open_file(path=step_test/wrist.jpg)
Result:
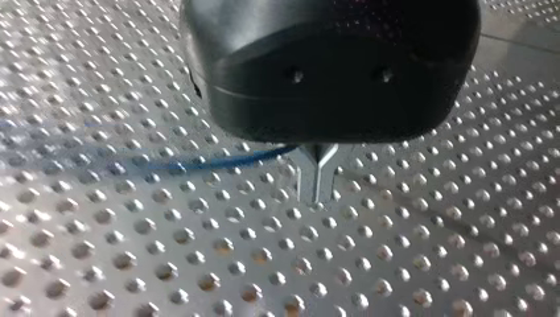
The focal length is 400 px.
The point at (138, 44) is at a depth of 29.9 cm.
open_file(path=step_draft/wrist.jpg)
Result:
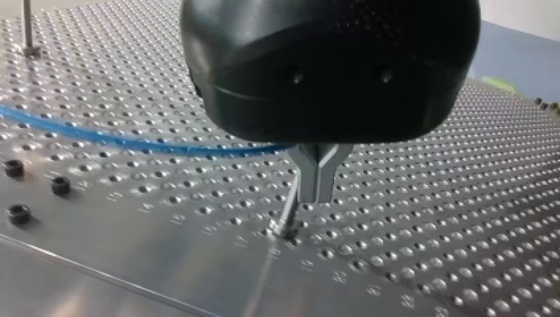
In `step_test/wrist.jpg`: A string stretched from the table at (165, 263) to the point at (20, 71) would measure 17.5 cm.
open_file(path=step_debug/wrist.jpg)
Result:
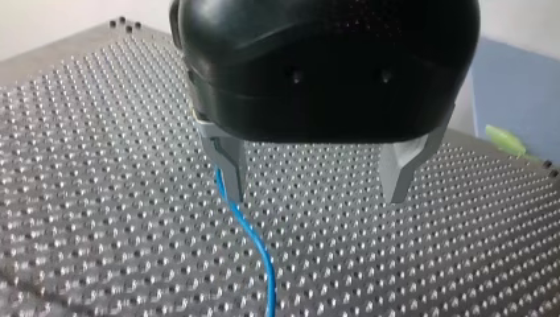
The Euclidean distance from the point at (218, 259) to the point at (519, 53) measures 103.6 cm.
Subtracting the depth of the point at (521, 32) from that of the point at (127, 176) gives -68.0 cm.
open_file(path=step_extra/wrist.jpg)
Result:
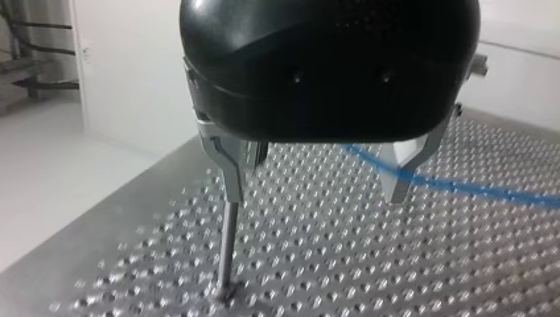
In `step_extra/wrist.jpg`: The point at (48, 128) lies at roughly 169.6 cm from the camera.
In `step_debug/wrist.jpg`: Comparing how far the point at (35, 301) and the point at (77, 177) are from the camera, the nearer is the point at (35, 301).
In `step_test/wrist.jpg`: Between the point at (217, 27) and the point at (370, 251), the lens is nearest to the point at (217, 27).
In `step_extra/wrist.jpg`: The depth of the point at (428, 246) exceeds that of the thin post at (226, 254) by 9.1 cm.
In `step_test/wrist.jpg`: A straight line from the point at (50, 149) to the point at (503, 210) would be 26.1 cm long.
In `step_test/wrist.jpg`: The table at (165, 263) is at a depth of 18.3 cm.
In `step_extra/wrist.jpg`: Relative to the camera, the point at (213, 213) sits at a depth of 34.2 cm.
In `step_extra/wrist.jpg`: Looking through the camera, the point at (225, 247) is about 25.2 cm away.
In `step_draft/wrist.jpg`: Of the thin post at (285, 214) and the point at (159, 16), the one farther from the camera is the point at (159, 16).
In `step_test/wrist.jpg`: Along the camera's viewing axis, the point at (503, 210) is 24.0 cm out.
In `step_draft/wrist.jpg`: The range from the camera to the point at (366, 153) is 37.6 cm.
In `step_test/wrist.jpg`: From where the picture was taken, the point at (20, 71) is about 26.0 cm away.
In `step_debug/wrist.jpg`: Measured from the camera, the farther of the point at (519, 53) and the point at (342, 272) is the point at (519, 53).
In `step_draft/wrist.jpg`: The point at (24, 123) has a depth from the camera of 27.7 cm.
